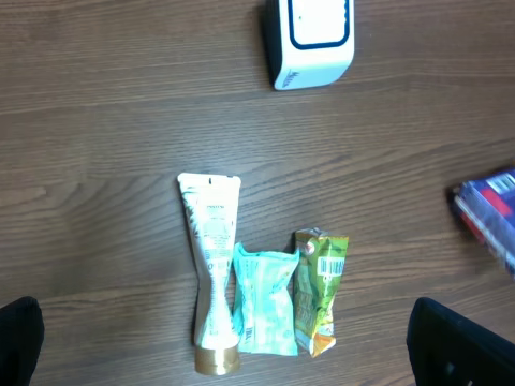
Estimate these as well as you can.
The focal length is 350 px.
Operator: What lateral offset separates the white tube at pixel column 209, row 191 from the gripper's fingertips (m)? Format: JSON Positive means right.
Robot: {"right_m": -0.011}
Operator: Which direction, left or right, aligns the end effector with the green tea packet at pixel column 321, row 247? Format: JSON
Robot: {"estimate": "right"}
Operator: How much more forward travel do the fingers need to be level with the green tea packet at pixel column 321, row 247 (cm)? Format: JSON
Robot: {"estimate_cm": 24.1}
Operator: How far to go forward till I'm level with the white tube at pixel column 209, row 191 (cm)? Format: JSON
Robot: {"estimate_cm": 28.0}
